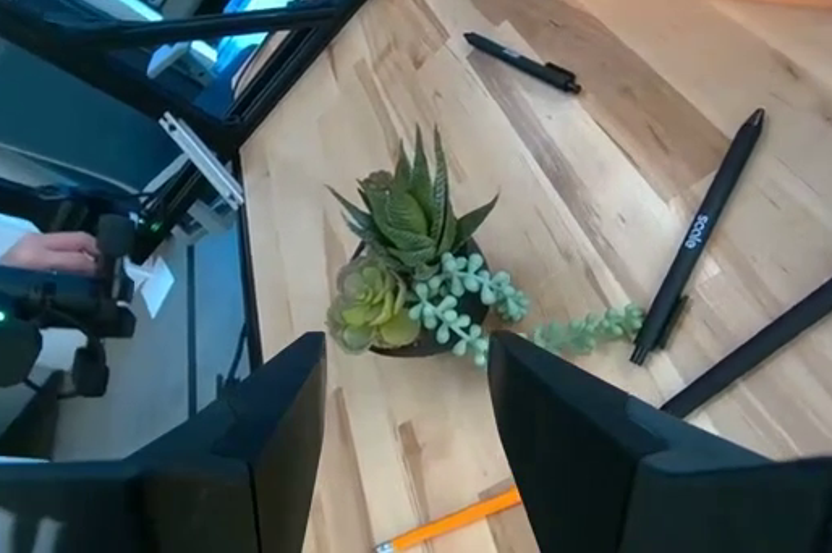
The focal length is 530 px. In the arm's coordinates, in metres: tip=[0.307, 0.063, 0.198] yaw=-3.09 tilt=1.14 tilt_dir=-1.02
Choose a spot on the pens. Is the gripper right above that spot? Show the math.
Pens: at (701, 230)
Spot straight below the gripper: (723, 477)
Error right in the image ~ 0.030 m, ignoring height (the point only appears left of the landing spot because of the viewpoint)
Error up in the image ~ 0.113 m
Image right, in the arm's axes = (cos(yaw), sin(yaw)) = (cos(-3.09), sin(-3.09)) = (-0.999, -0.052)
Image up, in the arm's axes = (-sin(yaw), cos(yaw)) = (0.052, -0.999)
Move = error right * image right + error up * image up = 0.030 * (-0.999, -0.052) + 0.113 * (0.052, -0.999) = (-0.024, -0.114) m
Goal = tip + move = (0.307, 0.063) + (-0.024, -0.114) = (0.283, -0.051) m
Length of the move = sqrt((-0.024)**2 + (-0.114)**2) = 0.116 m
Lined up (within 0.02 m)? 0.116 >= 0.02, so no
